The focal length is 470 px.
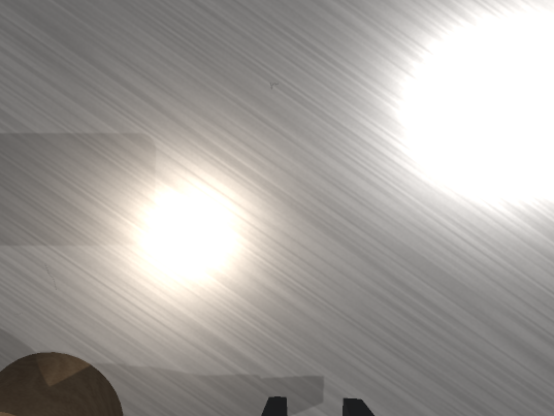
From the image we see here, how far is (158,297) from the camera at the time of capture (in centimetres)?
12.3

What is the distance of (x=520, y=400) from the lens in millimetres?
127

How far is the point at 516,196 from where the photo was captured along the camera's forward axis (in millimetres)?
120

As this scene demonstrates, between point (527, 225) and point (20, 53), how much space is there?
134 mm

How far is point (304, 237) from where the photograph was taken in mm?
121

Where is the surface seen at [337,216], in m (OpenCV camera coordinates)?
(0.015, 0.002, 0.120)

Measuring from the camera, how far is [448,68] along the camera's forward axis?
116 millimetres

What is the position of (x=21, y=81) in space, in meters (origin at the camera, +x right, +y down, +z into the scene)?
(-0.064, -0.032, 0.116)

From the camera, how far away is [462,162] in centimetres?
11.9

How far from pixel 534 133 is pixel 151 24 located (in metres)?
0.099

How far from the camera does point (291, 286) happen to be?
0.123 metres

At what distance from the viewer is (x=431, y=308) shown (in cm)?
12.4

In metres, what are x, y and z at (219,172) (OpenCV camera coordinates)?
(-0.015, -0.009, 0.119)

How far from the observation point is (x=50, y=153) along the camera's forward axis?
11.8 centimetres
